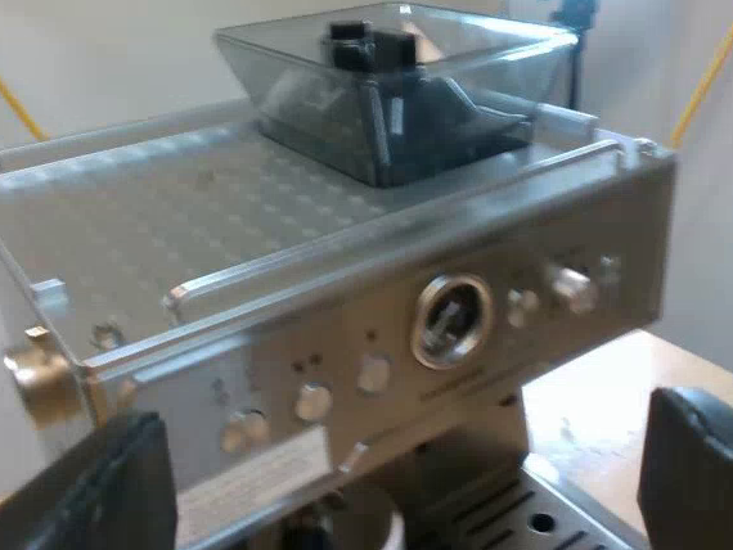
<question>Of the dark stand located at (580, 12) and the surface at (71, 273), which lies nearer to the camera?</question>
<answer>The surface at (71, 273).</answer>
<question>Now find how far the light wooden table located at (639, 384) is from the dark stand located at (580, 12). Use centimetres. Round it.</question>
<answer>Approx. 70 centimetres.</answer>
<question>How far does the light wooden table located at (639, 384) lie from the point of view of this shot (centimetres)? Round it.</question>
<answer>Approx. 75 centimetres.</answer>
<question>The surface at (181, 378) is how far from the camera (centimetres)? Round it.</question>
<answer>Approx. 27 centimetres.</answer>
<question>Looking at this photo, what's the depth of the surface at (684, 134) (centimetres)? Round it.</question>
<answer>Approx. 141 centimetres.</answer>
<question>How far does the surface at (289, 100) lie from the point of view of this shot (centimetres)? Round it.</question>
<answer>Approx. 41 centimetres.</answer>
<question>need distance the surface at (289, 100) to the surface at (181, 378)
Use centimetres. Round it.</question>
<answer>Approx. 20 centimetres.</answer>
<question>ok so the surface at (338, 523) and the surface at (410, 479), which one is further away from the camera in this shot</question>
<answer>The surface at (410, 479).</answer>
